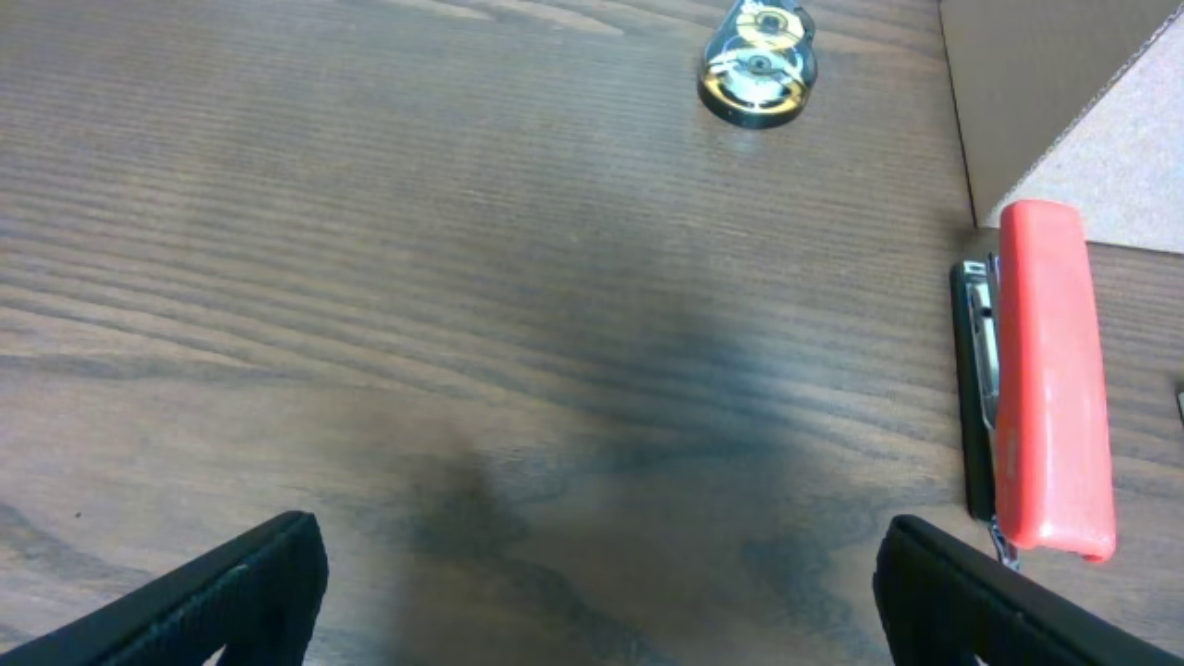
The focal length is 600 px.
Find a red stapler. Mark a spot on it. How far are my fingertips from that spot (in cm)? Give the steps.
Where the fingertips would meet: pixel (590, 546), depth ≈ 9.5 cm
Red stapler: pixel (1025, 311), depth ≈ 16.5 cm
Ahead = object depth − fingertip depth = 16.5 − 9.5 = 7.0 cm
Right of the fingertips ≈ 12.0 cm
Down from the fingertips ≈ -4.0 cm
Total distance = √(ahead² + right² + down²) = √(7.0² + 12.0² + (-4.0)²) = 14.5 cm
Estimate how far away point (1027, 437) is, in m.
0.15
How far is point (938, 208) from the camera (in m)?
0.23
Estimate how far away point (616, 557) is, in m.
0.17
